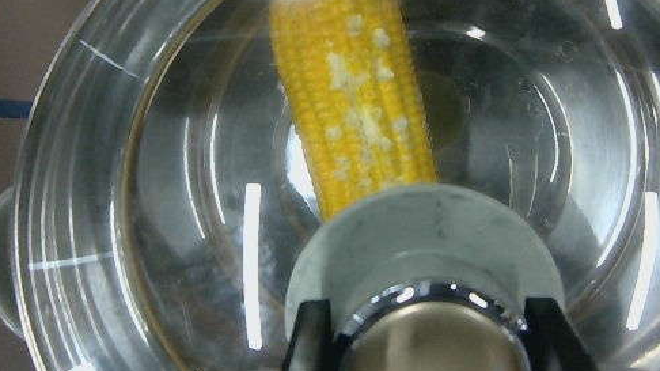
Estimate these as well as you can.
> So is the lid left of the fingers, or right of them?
I'd say right.
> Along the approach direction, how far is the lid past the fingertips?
9.9cm ahead.
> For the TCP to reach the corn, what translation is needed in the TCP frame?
Approximately 2.3cm left, 5.7cm up and 7.5cm forward.
